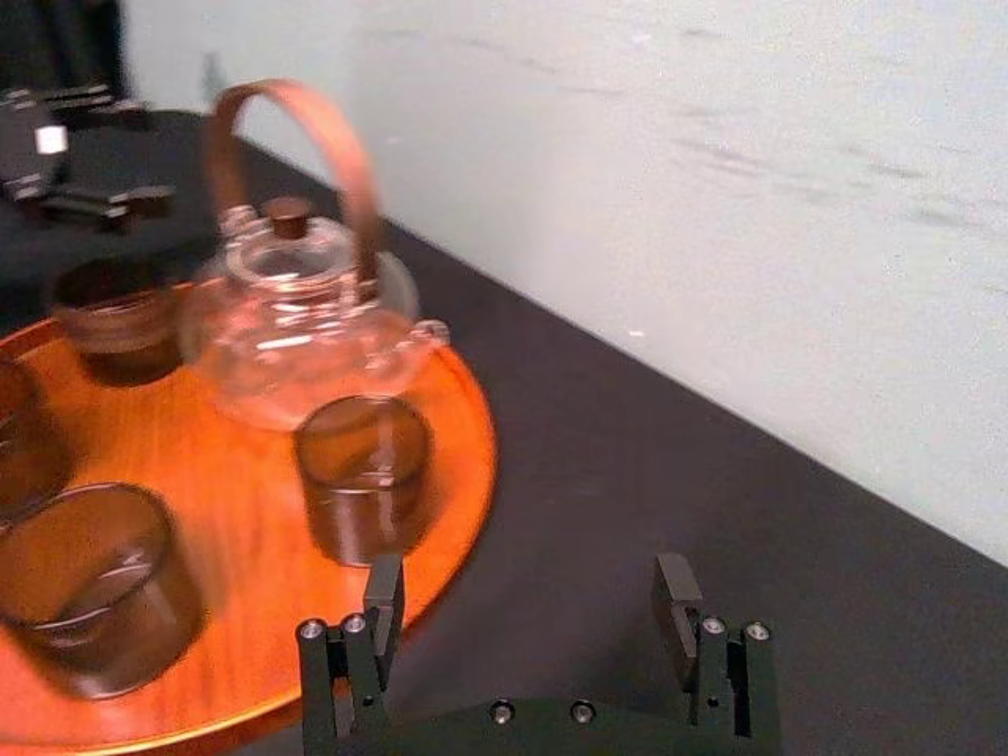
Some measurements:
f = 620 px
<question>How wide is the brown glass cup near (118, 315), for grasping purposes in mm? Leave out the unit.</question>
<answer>63</answer>
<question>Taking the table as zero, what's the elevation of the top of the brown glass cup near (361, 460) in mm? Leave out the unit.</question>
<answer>63</answer>
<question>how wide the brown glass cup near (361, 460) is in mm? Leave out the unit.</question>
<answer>53</answer>
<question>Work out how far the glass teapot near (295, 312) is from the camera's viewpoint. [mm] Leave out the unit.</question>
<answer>339</answer>
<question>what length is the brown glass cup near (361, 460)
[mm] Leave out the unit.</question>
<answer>84</answer>
